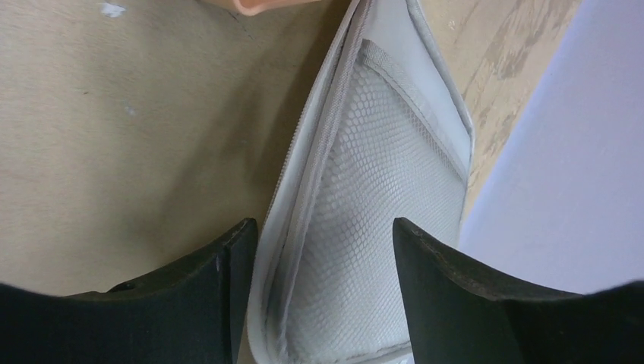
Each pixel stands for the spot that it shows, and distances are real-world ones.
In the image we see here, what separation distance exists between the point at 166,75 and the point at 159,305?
11.2 centimetres

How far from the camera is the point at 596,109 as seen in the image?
40.8 cm

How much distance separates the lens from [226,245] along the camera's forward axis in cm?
10.5

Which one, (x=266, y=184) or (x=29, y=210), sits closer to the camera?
(x=29, y=210)

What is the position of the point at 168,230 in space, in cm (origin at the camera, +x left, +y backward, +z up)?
(8.7, -17.9, -2.3)

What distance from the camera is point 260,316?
0.13 meters

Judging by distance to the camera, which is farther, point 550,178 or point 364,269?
point 550,178

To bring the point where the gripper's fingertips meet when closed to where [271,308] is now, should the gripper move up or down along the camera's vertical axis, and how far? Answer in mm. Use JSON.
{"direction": "down", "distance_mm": 34}

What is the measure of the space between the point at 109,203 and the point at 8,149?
0.04 meters

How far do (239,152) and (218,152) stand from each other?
1.3 centimetres

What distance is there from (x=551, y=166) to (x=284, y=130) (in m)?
0.41

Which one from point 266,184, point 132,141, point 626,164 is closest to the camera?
point 132,141

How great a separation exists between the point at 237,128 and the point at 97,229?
82 millimetres

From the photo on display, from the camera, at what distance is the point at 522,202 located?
475 mm

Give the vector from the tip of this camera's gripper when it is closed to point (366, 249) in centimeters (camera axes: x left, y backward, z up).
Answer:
(-2.2, -2.8, -1.8)

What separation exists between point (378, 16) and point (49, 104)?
148 millimetres

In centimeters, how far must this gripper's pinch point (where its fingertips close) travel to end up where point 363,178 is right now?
3.4

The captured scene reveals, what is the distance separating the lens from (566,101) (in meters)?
0.43

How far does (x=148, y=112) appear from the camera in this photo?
0.471 ft

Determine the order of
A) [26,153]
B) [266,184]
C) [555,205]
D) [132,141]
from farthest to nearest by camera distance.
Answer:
[555,205] → [266,184] → [132,141] → [26,153]

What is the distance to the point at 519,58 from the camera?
35.1 centimetres

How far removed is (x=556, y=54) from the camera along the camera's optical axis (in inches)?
16.32

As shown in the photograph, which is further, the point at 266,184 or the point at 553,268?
the point at 553,268

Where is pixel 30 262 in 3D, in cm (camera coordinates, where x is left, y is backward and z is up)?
(13.0, -14.3, -3.3)

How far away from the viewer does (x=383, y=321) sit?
7.99 inches

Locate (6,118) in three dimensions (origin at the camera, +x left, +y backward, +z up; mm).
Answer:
(113, -115, 24)

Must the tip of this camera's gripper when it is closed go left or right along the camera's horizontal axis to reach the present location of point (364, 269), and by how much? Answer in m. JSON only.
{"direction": "right", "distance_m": 0.021}
